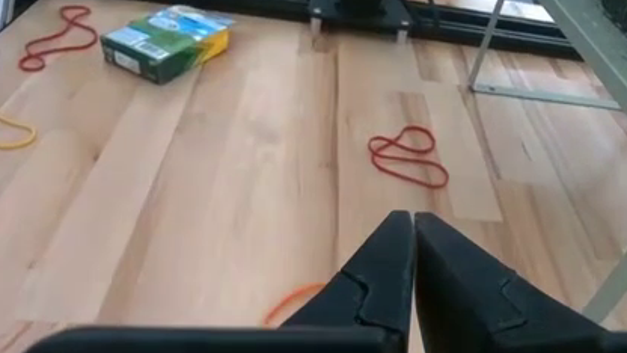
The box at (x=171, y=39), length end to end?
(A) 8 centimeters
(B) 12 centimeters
(B)

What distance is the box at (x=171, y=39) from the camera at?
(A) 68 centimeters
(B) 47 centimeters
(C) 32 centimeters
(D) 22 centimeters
(B)

